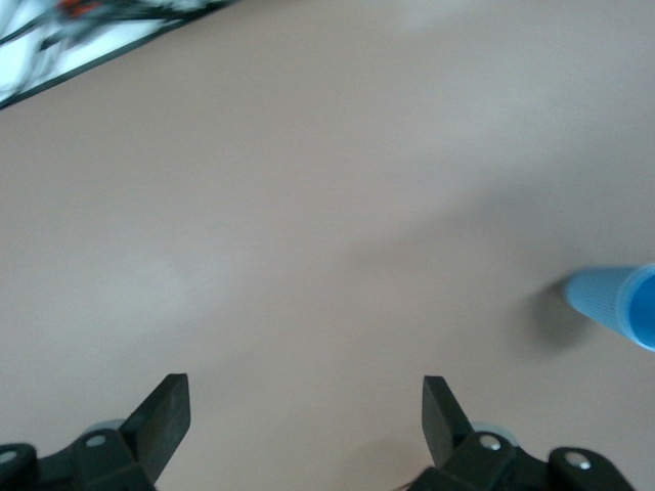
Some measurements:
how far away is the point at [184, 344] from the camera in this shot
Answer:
around 46.6cm
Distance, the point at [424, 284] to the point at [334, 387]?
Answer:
around 16.2cm
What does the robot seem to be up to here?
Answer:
It's not certain, but it may be getting ready to pick something up from the pale surface.
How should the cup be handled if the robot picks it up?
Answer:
Grip its sides gently, without squeezing hard.
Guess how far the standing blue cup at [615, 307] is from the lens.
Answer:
around 37.4cm
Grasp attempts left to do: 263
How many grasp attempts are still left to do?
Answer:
There are 263 grasp attempts left to do.
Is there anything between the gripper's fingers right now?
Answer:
No, the gripper is open and isn't holding or touching anything.
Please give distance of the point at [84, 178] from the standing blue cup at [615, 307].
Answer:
around 57.7cm
